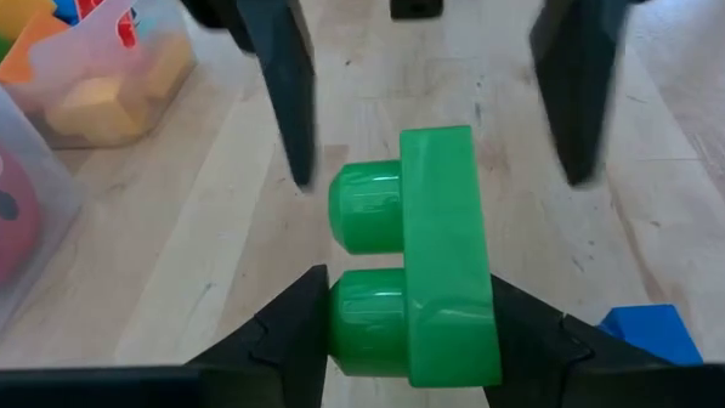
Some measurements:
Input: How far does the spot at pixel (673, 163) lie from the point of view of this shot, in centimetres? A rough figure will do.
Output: 20 centimetres
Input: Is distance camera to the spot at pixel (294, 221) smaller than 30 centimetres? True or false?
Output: True
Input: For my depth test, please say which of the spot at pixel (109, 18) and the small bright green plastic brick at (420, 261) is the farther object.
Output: The spot at pixel (109, 18)
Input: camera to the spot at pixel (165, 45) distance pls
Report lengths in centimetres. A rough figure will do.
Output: 30 centimetres
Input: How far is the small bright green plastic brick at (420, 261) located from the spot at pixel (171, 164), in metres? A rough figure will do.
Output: 0.22 metres
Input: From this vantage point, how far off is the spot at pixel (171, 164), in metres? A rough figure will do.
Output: 0.26 metres
